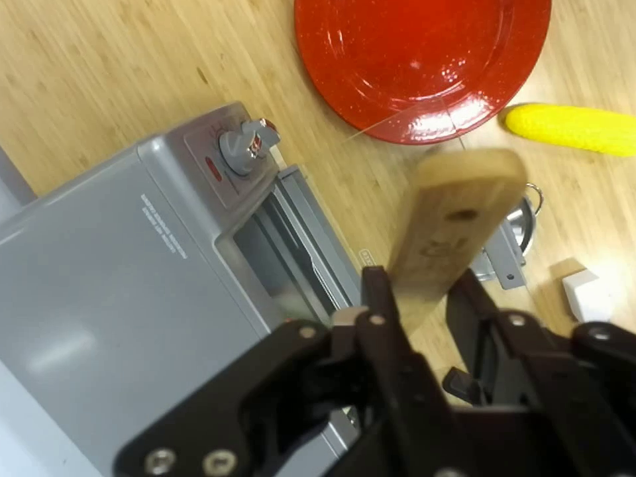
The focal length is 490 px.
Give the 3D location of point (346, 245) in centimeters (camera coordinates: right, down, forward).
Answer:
(3.5, 0.9, 59.3)

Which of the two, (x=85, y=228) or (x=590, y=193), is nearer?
(x=85, y=228)

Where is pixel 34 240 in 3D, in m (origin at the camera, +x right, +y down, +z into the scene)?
(-0.188, 0.001, 0.329)

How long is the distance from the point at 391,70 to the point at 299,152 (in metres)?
0.135

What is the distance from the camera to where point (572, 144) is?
517mm

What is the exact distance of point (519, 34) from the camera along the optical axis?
502 mm

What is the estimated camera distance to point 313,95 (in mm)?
540

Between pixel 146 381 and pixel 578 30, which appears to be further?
pixel 578 30

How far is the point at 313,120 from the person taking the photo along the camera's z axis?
54.9 centimetres

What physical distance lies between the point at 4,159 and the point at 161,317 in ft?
1.279

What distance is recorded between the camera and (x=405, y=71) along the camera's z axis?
0.526 metres

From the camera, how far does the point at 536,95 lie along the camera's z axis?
1.747 ft

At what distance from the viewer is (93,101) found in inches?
21.51

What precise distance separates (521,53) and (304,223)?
0.289 m

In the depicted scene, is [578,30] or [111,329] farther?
[578,30]

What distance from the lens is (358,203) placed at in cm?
57.7

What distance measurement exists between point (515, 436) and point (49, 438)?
1.869 feet
